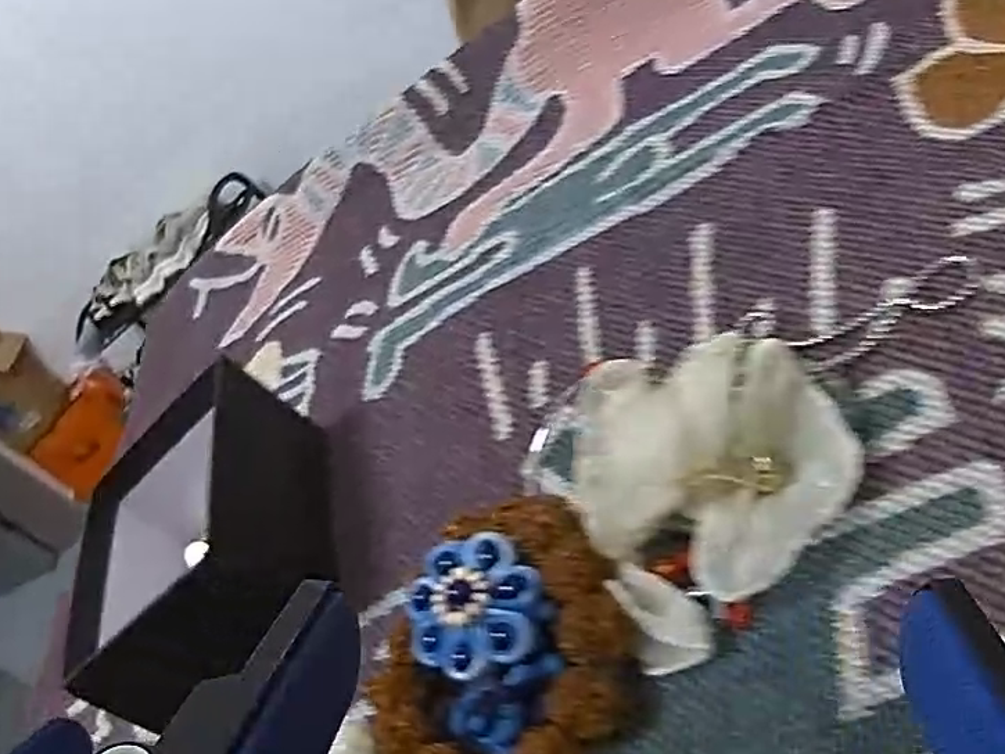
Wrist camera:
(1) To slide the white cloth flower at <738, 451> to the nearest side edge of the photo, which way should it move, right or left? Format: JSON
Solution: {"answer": "right"}
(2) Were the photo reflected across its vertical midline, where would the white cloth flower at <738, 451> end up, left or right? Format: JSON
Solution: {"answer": "left"}
